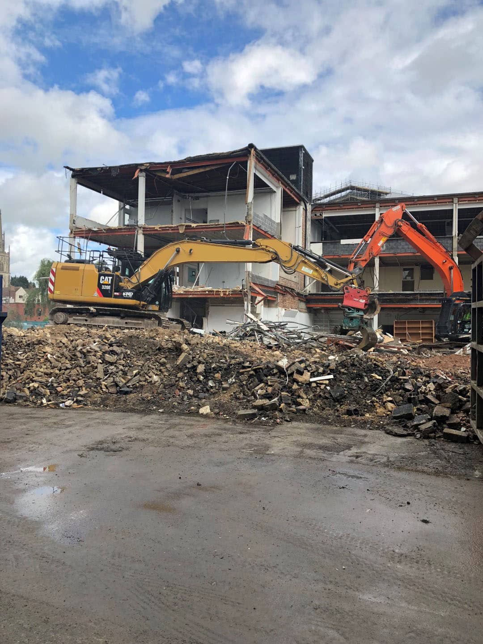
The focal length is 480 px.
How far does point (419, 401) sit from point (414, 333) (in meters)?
15.2

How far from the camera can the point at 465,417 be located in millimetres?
7266

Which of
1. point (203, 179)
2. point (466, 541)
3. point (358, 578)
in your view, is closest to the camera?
point (358, 578)

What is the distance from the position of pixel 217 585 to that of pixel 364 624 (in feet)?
3.02

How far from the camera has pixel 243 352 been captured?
13.1 meters

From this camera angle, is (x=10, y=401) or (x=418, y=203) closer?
(x=10, y=401)

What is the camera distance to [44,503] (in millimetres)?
4395

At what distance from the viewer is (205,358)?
11.2 m

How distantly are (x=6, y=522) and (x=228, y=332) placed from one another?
607 inches

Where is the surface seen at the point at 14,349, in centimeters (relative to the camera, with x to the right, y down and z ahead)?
(-583, 72, 1222)

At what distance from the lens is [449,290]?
17797 mm

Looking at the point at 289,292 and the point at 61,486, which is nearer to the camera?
the point at 61,486

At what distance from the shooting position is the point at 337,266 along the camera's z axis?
15266 mm

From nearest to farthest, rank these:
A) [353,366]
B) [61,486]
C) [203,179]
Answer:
[61,486] < [353,366] < [203,179]

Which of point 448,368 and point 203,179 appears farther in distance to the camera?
point 203,179

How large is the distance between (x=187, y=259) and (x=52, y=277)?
4.69 m

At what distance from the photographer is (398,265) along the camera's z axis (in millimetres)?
37500

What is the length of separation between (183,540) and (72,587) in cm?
92

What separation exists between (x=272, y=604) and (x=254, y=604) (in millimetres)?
106

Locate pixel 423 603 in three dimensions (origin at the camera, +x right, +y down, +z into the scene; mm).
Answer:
(1090, 1686, 2842)

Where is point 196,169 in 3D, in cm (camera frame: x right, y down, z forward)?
(-246, -833, 2600)

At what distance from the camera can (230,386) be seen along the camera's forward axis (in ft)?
32.6

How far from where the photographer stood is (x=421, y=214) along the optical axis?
35.6m
